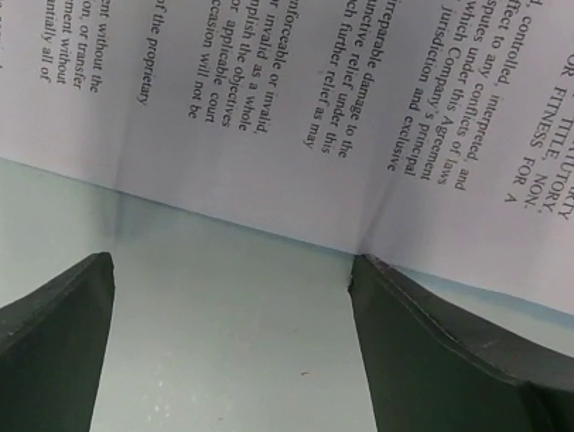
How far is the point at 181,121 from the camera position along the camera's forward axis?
13.2cm

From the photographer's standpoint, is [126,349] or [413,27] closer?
[413,27]

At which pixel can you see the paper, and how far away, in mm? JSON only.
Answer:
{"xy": [272, 31], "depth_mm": 123}

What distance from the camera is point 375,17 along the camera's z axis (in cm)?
12.1

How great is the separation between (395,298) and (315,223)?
0.111 feet

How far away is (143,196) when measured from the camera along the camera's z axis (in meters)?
0.140

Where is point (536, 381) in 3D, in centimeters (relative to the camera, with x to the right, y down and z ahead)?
(3.0, 2.0, 7.0)

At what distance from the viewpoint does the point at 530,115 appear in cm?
12.8

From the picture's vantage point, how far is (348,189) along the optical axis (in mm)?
137

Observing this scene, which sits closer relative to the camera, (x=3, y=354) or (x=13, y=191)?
(x=3, y=354)

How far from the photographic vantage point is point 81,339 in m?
0.117

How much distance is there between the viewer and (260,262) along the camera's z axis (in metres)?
0.146

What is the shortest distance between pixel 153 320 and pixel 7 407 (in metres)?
0.075

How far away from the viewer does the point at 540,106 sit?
0.127m

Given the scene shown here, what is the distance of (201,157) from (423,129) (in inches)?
2.09

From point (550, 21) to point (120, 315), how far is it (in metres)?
0.129

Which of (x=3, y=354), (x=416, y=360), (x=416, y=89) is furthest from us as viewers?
(x=416, y=89)

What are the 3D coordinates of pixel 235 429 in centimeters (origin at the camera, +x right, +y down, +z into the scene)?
(-1.6, 6.5, 16.9)
